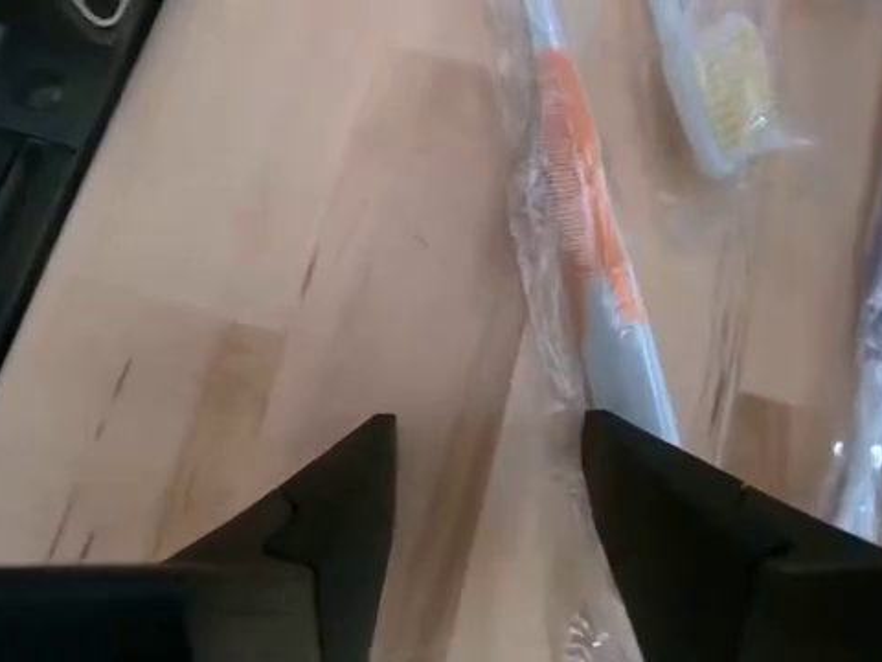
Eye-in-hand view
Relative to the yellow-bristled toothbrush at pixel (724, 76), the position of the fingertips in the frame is lower.
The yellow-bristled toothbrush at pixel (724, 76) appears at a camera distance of 13 centimetres.
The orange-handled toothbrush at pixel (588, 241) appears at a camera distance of 12 centimetres.
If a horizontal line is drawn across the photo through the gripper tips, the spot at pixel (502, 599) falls below it.
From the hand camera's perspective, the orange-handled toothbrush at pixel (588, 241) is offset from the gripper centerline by 3 centimetres up.
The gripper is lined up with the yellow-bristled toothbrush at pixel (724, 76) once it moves 5 centimetres to the right and 6 centimetres up.
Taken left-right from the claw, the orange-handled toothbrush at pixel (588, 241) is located 2 centimetres to the right.
